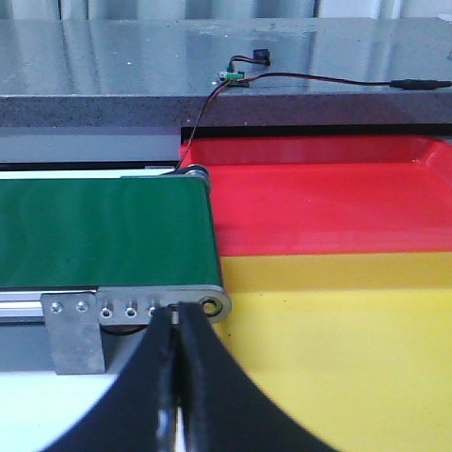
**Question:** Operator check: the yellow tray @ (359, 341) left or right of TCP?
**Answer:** Right.

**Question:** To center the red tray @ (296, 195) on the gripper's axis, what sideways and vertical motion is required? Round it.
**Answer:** Right by 13 centimetres / down by 9 centimetres.

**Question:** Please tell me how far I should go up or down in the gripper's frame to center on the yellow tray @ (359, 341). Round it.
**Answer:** Down by 13 centimetres.

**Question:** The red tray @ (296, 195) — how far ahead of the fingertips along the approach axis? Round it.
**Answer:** 40 centimetres.

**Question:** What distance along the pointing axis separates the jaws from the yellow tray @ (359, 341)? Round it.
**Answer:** 18 centimetres.

